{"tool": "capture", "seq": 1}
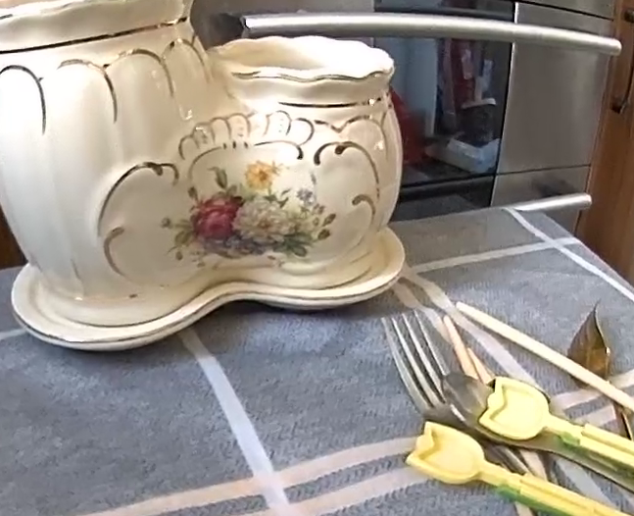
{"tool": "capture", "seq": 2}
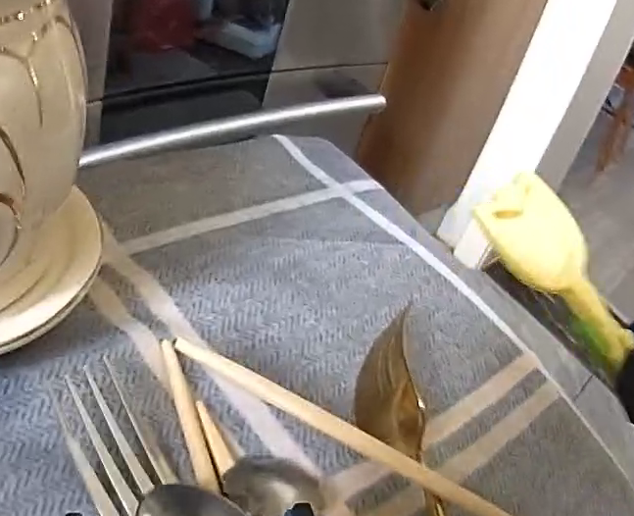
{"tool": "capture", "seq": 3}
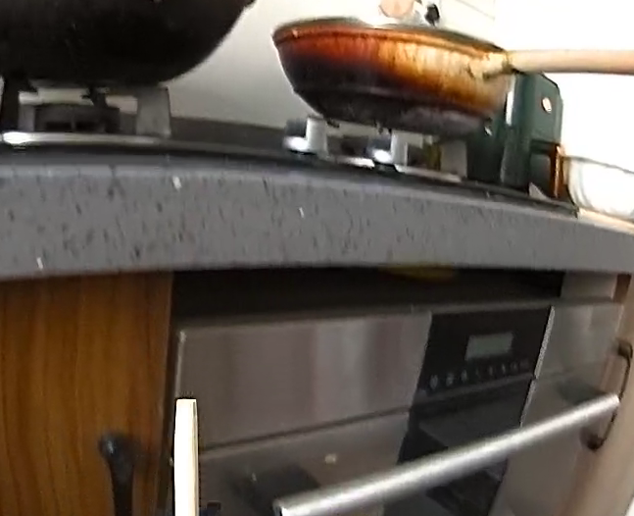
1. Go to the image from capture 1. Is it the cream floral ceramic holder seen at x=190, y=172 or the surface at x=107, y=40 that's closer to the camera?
the surface at x=107, y=40
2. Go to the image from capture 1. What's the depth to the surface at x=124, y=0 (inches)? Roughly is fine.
roughly 7in
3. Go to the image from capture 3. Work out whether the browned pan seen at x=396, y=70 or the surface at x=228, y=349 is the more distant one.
the browned pan seen at x=396, y=70
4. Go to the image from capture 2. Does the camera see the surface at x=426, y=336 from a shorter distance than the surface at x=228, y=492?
no
